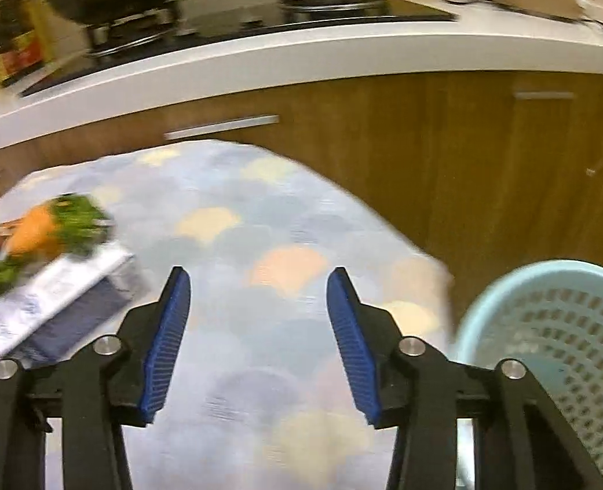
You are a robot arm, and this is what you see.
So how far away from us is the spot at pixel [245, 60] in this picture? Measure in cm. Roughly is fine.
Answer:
Somewhere near 37 centimetres.
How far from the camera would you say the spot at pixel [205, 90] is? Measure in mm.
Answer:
It's 392 millimetres away.
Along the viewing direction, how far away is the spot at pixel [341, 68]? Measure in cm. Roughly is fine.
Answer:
Close to 39 centimetres.
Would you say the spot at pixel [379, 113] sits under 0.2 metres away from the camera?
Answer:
No.
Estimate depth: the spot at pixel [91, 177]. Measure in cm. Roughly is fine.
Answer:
Maybe 39 centimetres.
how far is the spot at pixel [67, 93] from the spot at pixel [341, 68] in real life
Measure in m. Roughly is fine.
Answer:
roughly 0.36 metres
